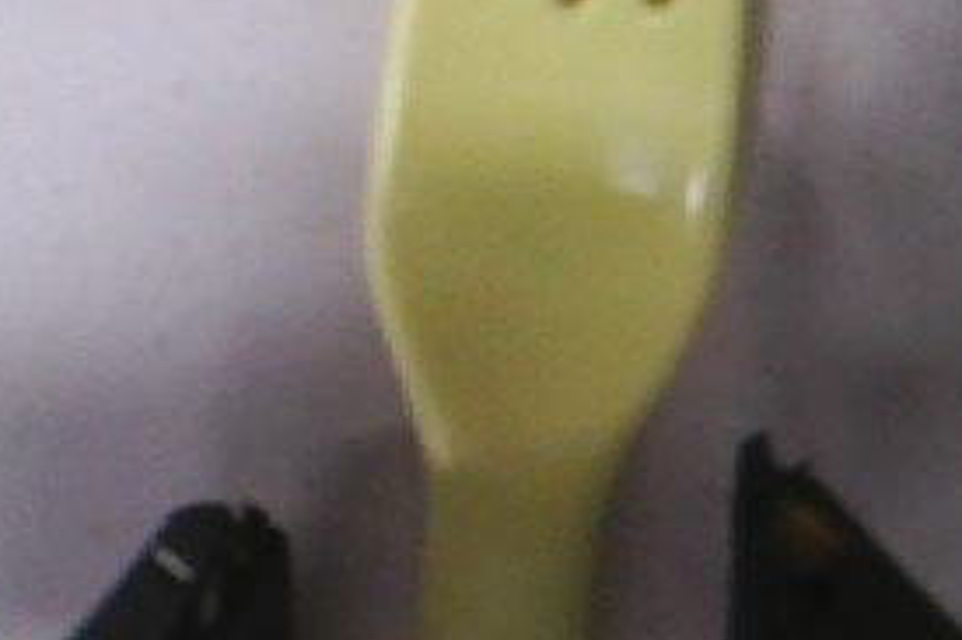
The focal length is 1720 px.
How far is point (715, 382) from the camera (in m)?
0.127
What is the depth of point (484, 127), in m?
0.120
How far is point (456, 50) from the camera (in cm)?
12.0
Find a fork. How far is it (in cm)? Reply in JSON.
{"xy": [554, 148], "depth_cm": 12.0}
